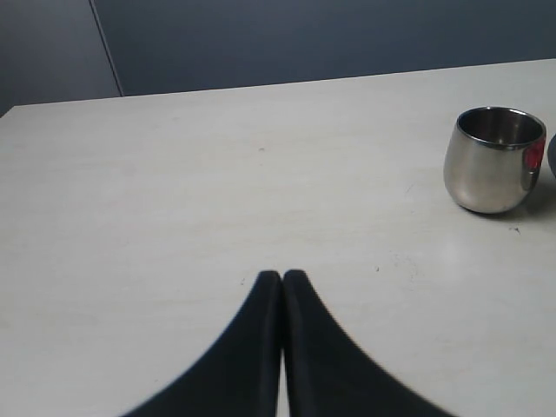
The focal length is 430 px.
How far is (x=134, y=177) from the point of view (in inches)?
20.03

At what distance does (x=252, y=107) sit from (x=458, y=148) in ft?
1.120

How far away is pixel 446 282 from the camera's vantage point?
34.1cm

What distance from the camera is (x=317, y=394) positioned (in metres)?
0.063

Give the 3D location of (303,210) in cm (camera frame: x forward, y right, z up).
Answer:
(43.3, 2.8, -2.2)

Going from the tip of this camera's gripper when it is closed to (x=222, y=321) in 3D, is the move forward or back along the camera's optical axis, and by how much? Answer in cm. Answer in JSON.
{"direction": "forward", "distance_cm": 20.5}

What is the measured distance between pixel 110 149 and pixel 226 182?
0.187 meters

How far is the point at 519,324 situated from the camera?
0.306m

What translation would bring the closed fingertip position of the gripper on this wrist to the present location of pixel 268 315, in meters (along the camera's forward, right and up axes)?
(-0.030, -0.003, 0.005)

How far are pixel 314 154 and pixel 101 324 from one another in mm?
301

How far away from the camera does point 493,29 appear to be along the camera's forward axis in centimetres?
90.9

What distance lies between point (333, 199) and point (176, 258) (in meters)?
0.168

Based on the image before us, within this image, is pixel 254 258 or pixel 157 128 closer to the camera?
pixel 254 258

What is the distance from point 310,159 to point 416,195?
134 millimetres

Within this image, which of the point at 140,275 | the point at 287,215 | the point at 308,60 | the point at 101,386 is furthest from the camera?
the point at 308,60

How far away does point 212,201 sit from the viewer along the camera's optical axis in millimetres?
458

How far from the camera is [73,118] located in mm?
661

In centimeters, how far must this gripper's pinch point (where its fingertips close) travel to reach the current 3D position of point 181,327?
23.3

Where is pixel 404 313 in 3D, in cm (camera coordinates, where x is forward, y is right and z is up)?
(32.1, 9.6, -9.3)

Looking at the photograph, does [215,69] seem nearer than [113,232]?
No

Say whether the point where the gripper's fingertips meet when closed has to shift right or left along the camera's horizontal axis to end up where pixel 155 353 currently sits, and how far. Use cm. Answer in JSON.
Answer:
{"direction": "left", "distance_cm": 8.9}

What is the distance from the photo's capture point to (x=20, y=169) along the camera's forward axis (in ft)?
1.781

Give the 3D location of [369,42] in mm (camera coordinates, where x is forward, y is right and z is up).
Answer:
(920, 199, 315)

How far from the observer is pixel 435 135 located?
0.536 metres

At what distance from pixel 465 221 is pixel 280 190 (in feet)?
0.608

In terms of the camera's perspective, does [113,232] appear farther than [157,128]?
No

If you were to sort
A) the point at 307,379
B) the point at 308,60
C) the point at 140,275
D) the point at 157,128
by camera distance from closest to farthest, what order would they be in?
the point at 307,379, the point at 140,275, the point at 157,128, the point at 308,60
